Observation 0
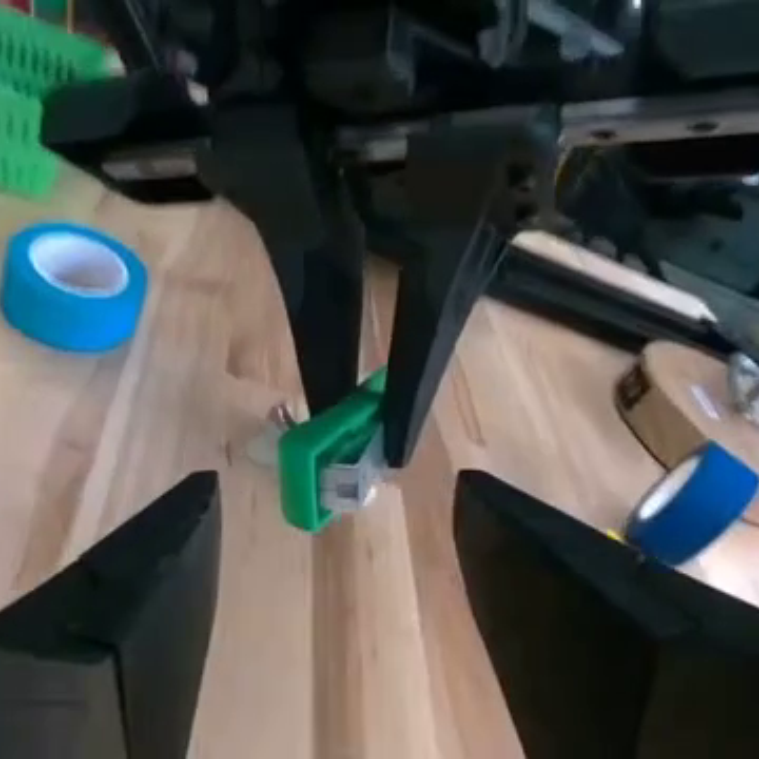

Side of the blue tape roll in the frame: left.
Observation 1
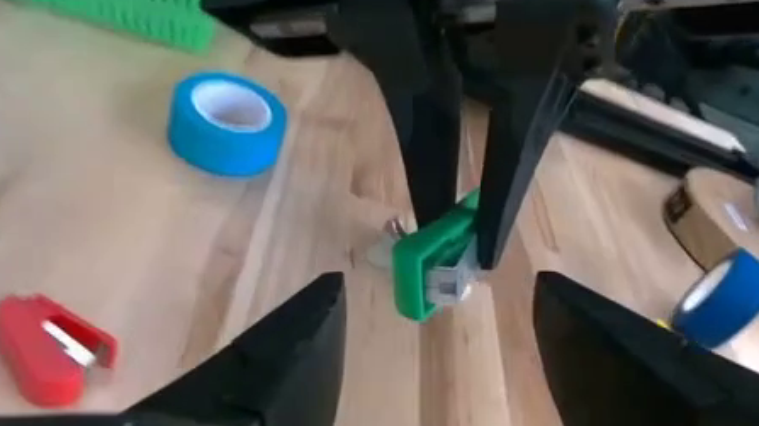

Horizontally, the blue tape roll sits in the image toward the left.
